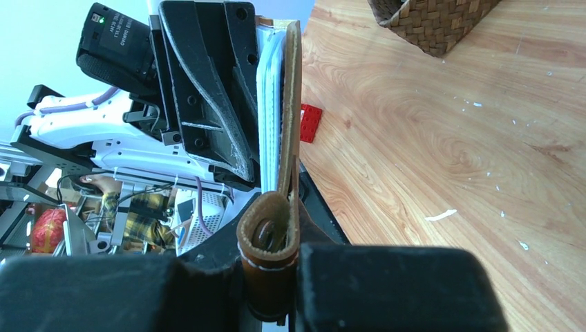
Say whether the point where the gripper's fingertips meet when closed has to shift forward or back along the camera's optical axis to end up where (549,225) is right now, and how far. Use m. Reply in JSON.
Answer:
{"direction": "forward", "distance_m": 0.052}

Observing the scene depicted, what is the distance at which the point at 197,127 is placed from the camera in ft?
0.684

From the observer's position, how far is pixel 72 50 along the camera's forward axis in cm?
63.5

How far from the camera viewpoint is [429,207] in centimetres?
28.9

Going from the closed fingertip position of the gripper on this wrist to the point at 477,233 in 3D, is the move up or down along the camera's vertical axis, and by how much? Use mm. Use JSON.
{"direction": "down", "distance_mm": 39}

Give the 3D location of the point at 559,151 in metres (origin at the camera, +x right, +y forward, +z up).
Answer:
(0.188, 0.205, 0.009)

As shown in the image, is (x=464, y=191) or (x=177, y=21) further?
(x=464, y=191)

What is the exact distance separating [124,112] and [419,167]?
1.126 feet

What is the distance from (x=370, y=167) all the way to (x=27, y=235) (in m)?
5.153

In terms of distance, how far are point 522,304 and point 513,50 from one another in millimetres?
201

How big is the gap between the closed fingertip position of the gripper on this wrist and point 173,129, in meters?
0.112

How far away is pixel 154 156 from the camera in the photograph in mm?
498

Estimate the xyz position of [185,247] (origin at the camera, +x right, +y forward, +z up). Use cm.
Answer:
(-34.0, 96.1, -27.2)

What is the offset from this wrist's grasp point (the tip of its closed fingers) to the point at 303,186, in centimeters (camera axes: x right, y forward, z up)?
(3.0, 36.9, -2.0)

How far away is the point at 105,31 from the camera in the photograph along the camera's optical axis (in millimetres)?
236

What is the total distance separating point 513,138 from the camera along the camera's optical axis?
233mm

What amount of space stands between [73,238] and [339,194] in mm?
646

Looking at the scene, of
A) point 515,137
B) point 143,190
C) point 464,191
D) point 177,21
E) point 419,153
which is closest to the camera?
point 177,21

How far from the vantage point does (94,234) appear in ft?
2.865

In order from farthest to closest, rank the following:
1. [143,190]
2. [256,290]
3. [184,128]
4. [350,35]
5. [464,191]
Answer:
[143,190], [350,35], [464,191], [184,128], [256,290]

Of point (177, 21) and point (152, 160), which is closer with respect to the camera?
point (177, 21)

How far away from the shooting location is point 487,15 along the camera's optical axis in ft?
0.906

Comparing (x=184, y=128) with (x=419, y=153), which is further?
(x=419, y=153)

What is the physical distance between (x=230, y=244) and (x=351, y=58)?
0.456 meters

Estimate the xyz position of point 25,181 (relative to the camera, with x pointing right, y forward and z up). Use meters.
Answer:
(-0.666, 0.738, -0.043)

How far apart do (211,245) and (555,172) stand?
0.240 m

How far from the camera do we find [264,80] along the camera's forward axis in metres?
0.097
